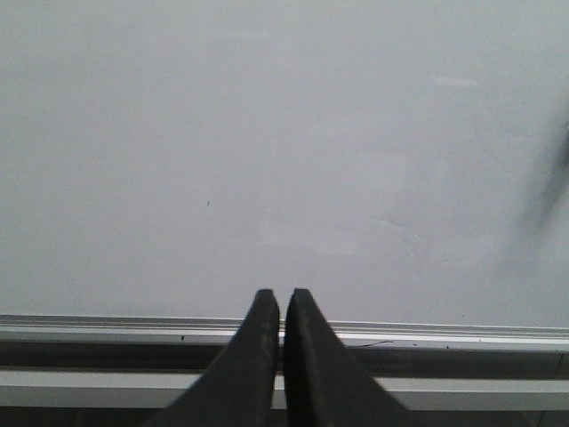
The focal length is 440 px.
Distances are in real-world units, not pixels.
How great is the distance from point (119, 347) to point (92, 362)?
0.084ft

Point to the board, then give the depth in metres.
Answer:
(266, 133), 0.258 metres

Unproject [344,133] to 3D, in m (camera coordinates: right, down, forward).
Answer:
(0.036, -0.037, 0.262)

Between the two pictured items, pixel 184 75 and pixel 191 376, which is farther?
pixel 191 376

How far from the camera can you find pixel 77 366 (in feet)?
0.990

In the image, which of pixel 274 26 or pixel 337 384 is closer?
pixel 337 384

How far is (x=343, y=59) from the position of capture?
24.9 cm

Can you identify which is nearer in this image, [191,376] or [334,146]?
[334,146]

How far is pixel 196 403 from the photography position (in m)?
0.065

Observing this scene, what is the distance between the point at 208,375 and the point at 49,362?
0.912 ft

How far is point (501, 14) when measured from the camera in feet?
0.816

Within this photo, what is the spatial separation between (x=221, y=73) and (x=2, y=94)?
0.393ft

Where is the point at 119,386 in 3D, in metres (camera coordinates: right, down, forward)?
(-0.111, 0.128, 0.297)

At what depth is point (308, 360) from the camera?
78 millimetres

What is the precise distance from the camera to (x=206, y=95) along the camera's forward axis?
0.819 feet

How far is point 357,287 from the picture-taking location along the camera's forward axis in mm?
298

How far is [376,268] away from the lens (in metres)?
0.293

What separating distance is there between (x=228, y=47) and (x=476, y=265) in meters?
0.214
